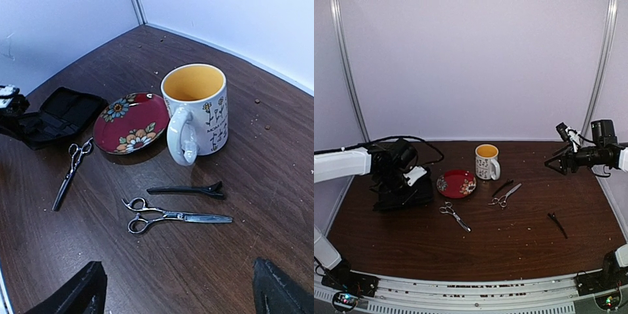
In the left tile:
**Question:** Depth of the mug seen at (195, 111) from the viewer? No need to be exact. Reply in plain English.
**Answer:** Maybe 27cm.

**Question:** Let me know the depth of the scissors seen at (172, 216). No need to be exact. Reply in plain English.
**Answer:** The scissors seen at (172, 216) sits about 31cm away.

**Question:** I want to know how far point (93, 113) is from the camera. No need to be exact. Reply in plain English.
**Answer:** Approximately 49cm.

**Question:** Quick one: depth of point (202, 177)? No need to be exact. Reply in plain English.
**Answer:** About 33cm from the camera.

**Question:** Check: point (196, 152) nearer than 70cm to camera?
**Answer:** yes

**Question:** Quick one: depth of point (154, 299)? No need to be exact. Reply in plain English.
**Answer:** Estimated at 25cm.

**Question:** For the log: distance between point (202, 177) and the mug seen at (195, 111)? No need to be exact. Reply in plain English.
**Answer:** About 11cm apart.

